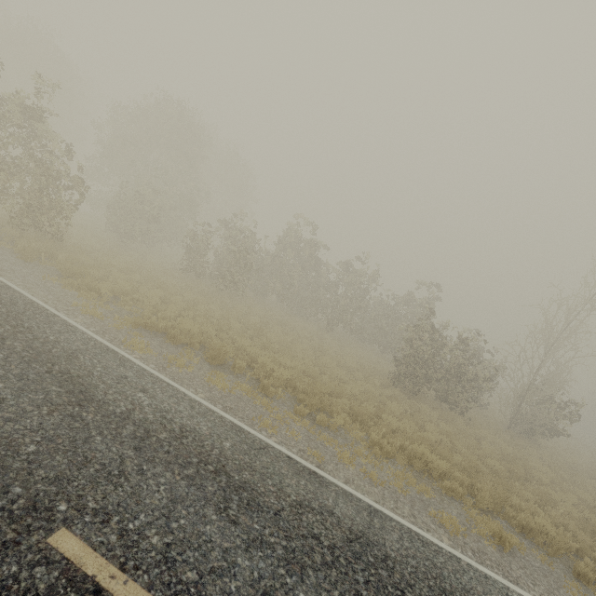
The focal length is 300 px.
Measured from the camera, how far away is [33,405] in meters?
4.30

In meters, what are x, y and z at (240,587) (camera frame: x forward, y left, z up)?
(3.24, 0.62, -3.14)

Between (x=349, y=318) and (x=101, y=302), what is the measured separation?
16983mm

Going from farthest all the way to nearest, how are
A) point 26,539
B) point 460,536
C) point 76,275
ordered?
1. point 76,275
2. point 460,536
3. point 26,539

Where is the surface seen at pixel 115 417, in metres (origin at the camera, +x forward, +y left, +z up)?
(4.80, 2.95, -1.93)

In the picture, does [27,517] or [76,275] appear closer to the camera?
[27,517]

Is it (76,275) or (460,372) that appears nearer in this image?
(76,275)

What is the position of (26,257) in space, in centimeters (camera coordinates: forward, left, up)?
(1008, 918, 137)

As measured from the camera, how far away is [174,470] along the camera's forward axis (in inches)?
170

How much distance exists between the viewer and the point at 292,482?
17.4 feet

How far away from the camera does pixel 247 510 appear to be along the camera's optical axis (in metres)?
4.24

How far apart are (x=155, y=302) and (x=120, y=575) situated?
9194mm

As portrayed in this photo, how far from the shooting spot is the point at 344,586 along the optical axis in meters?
3.80

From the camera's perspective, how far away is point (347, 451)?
7699 millimetres

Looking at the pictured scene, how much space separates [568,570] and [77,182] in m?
19.9

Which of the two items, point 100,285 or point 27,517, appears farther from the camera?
point 100,285

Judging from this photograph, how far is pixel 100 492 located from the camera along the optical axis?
3.53m

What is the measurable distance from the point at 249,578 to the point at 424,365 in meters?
14.3

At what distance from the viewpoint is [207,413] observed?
20.3ft

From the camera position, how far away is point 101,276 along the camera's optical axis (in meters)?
12.3

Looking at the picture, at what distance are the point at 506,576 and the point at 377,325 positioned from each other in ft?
60.9

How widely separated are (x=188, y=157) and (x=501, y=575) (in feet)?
92.7

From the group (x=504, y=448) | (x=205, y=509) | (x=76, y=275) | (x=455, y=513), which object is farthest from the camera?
(x=504, y=448)
